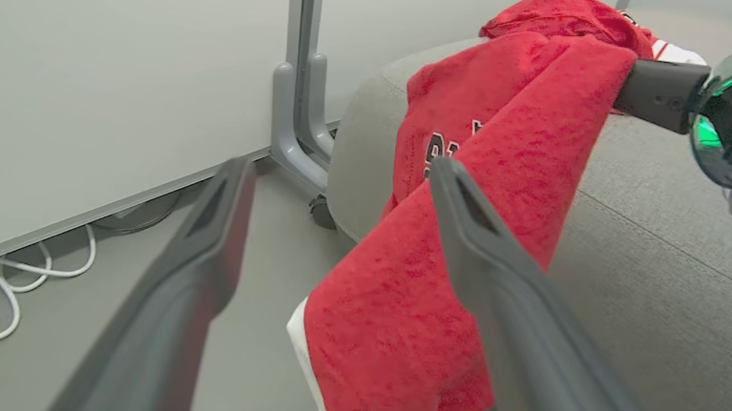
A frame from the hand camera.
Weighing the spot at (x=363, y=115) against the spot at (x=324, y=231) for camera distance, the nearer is the spot at (x=363, y=115).
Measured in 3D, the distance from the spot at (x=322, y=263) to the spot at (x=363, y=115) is 28.7 centimetres.
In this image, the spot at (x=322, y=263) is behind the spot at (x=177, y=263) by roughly 68.7 centimetres.
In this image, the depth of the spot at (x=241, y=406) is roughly 57.7 centimetres.
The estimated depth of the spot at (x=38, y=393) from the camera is 55.1 centimetres.
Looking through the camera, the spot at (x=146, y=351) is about 6.4 centimetres away.
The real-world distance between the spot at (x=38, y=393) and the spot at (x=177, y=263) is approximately 62.3 centimetres.
